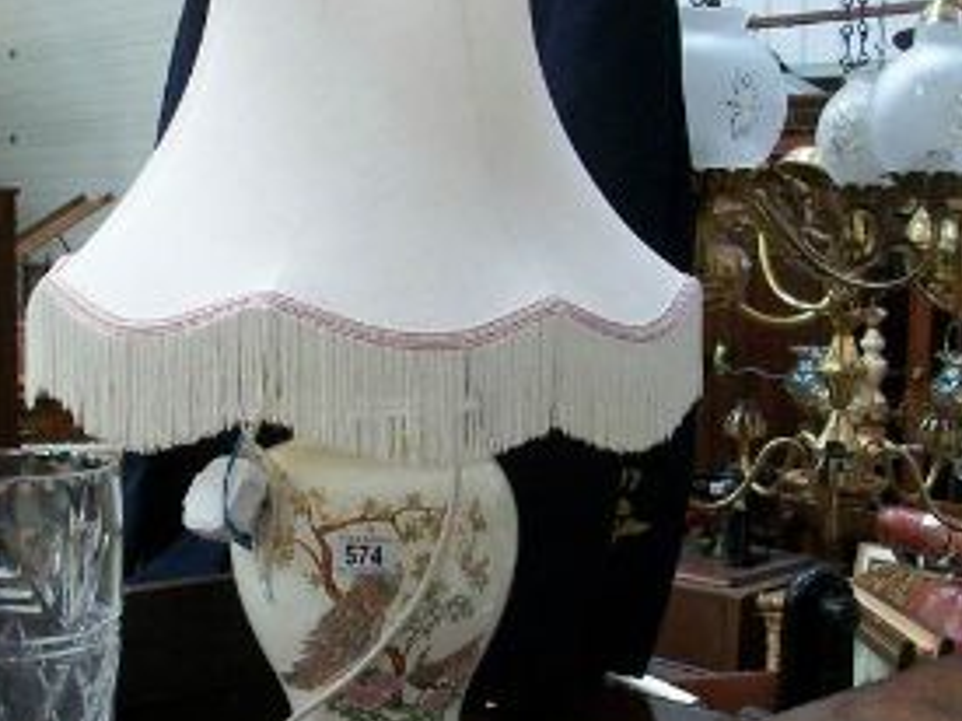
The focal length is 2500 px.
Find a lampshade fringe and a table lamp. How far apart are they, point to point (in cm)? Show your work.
Lampshade fringe: at (362, 372), depth ≈ 133.5 cm
Table lamp: at (369, 285), depth ≈ 134.7 cm
Offset in the image plane ≈ 4.8 cm
Depth offset = 134.7 - 133.5 = 1.2 cm
Straight-line distance = √(offset in the image plane² + depth offset²) = √(4.8² + 1.2²) = 4.9 cm
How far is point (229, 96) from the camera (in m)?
1.42
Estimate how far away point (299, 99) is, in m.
1.40
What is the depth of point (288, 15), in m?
1.41
